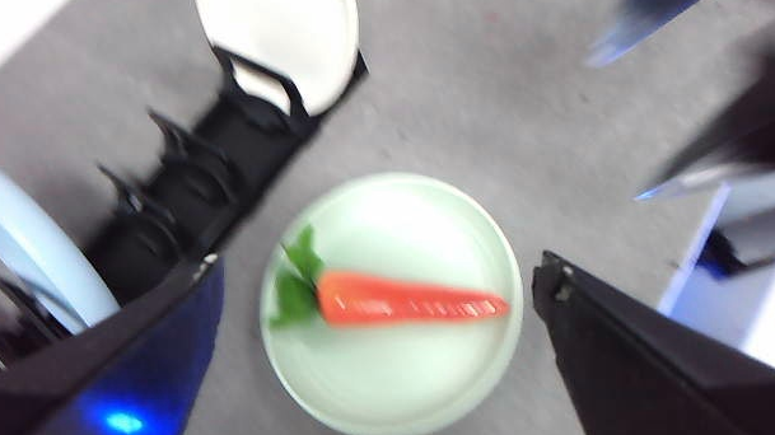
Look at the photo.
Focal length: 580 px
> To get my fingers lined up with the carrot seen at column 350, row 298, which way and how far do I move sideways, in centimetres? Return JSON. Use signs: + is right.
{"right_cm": -2.3}
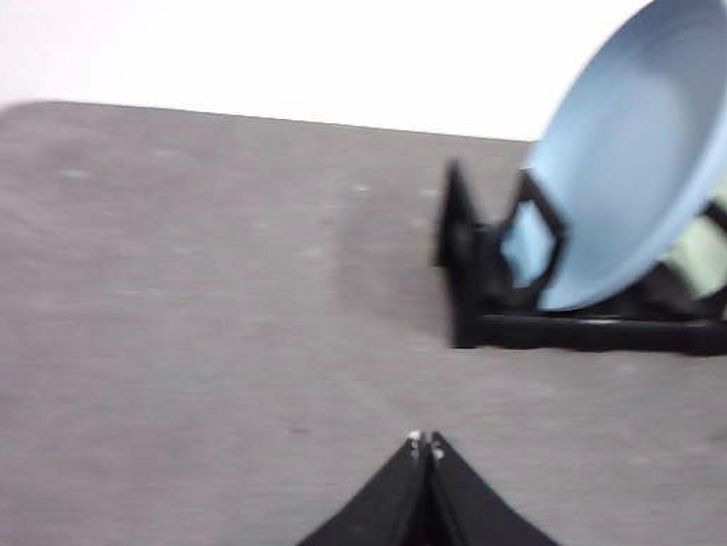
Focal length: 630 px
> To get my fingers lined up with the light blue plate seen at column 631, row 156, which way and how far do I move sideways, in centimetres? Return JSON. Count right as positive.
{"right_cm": 12.7}
